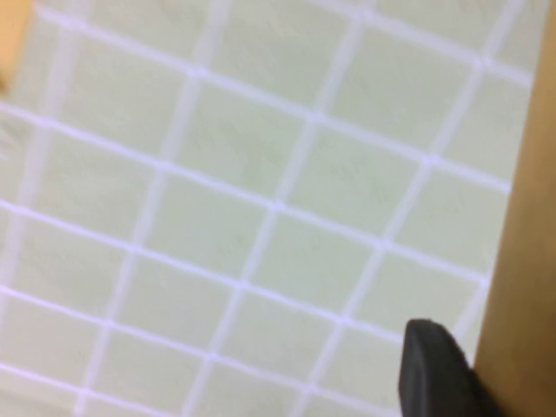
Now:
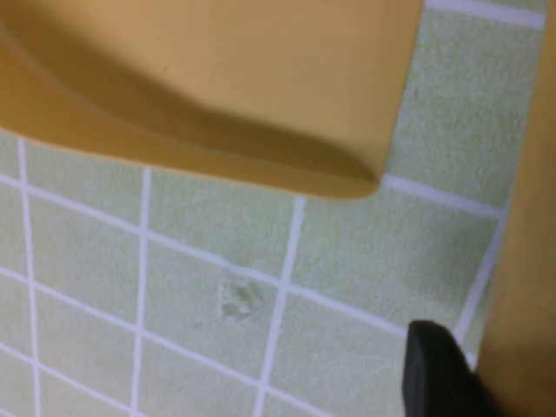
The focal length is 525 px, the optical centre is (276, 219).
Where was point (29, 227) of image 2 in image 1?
out of view
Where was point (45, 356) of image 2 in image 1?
out of view
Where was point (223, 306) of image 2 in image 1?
out of view
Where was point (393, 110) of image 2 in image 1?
out of view
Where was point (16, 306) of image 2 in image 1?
out of view
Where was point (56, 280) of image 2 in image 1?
out of view
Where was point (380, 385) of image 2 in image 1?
[107, 195]
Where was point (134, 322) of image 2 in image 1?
out of view
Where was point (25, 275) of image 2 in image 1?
out of view
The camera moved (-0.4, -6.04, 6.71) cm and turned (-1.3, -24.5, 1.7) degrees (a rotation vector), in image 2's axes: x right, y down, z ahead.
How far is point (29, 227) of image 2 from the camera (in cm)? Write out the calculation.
Same point in image 1: out of view, so can't triangulate
Depth ≈ 18.2 cm
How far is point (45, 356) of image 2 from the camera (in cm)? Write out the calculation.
Same point in image 1: out of view, so can't triangulate
Depth ≈ 20.9 cm
